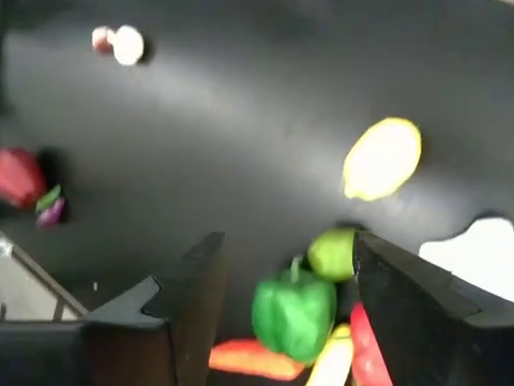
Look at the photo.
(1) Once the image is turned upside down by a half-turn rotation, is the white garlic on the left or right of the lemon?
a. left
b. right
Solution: a. left
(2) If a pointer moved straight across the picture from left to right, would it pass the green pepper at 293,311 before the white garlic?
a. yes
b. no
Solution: a. yes
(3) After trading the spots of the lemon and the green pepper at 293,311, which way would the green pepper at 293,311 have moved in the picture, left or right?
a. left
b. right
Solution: b. right
